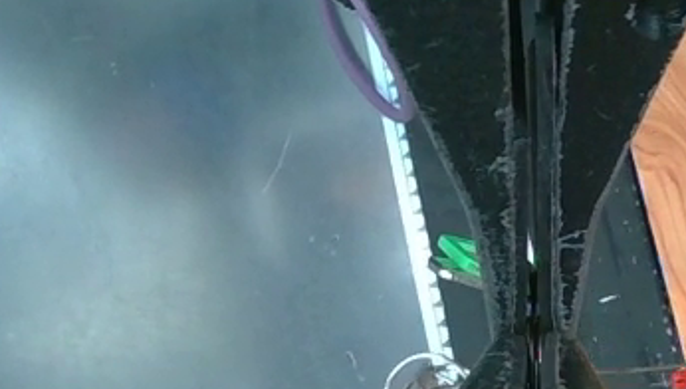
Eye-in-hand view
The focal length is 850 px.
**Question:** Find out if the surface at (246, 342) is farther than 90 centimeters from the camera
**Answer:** No

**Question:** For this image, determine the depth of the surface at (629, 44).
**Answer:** 9.6 centimeters

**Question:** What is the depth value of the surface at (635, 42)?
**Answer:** 9.6 centimeters

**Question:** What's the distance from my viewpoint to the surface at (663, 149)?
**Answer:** 42.7 centimeters

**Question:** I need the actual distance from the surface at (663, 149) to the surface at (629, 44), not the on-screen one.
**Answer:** 35.7 centimeters

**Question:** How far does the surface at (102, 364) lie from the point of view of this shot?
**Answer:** 54.9 centimeters

